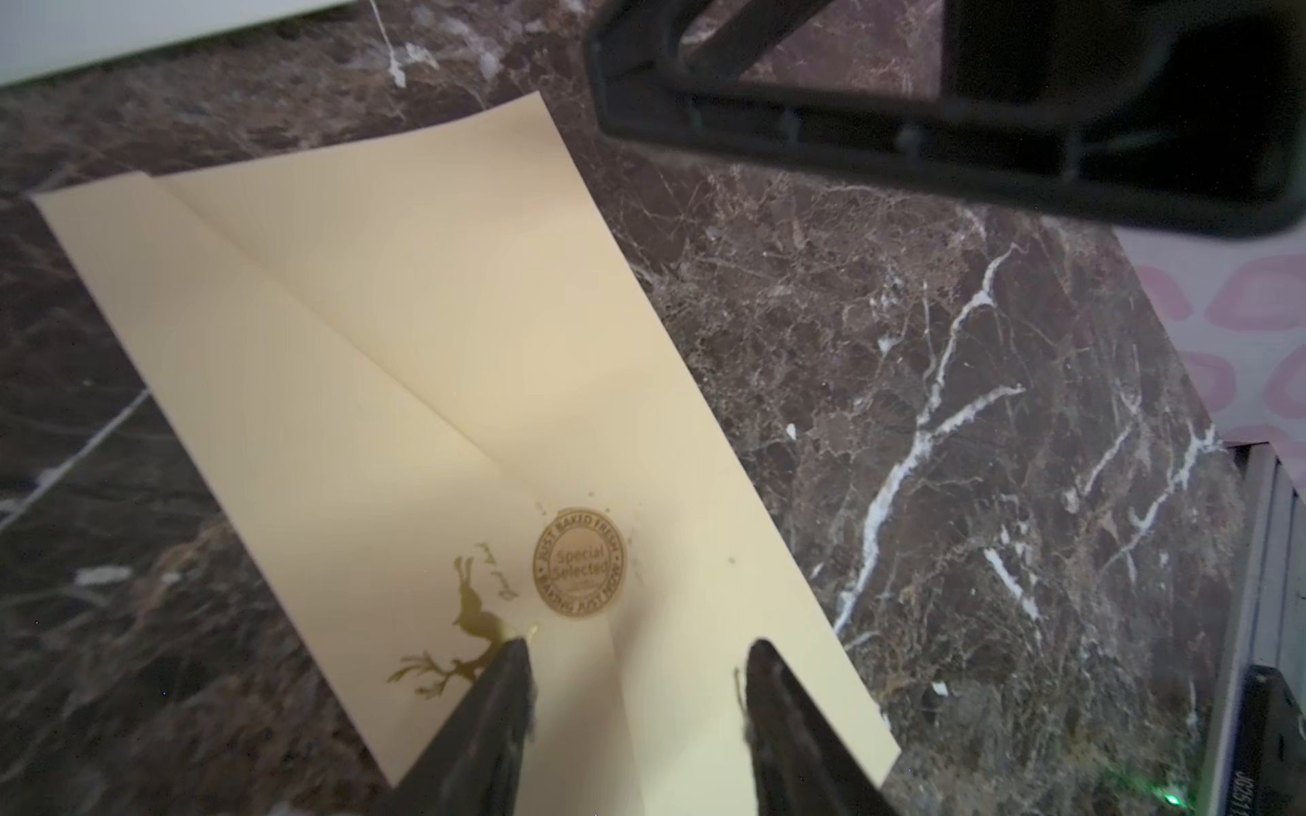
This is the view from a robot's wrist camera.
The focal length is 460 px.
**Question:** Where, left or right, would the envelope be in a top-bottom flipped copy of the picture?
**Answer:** left

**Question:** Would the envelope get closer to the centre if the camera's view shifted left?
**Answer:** yes

